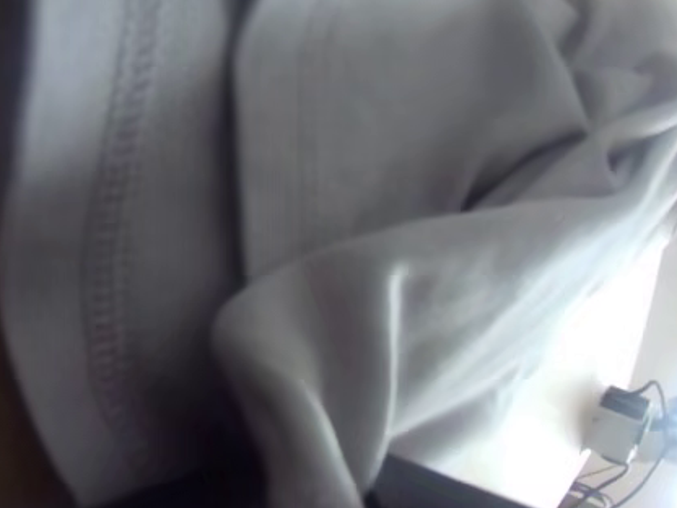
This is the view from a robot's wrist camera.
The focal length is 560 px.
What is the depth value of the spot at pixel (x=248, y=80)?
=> 8.3 centimetres
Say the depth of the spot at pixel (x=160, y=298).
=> 7.9 centimetres
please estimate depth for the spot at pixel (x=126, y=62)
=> 6.5 centimetres
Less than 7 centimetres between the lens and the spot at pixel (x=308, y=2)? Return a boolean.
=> false
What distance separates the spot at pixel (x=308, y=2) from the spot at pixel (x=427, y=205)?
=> 5.3 centimetres
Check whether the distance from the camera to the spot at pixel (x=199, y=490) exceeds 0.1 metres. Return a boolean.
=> false
